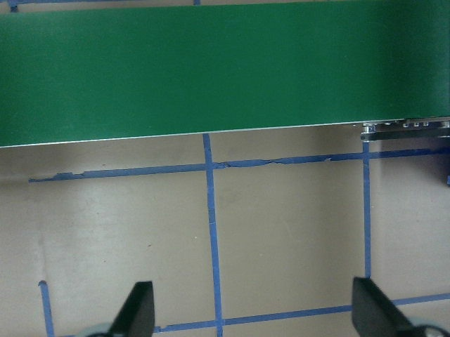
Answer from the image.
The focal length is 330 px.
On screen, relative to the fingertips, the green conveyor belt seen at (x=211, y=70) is higher.
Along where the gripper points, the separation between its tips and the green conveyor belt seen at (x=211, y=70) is 25.2 centimeters.
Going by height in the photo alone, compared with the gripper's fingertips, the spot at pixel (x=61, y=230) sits higher.
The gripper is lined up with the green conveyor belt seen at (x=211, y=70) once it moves 3.1 centimeters to the left and 14.9 centimeters up.
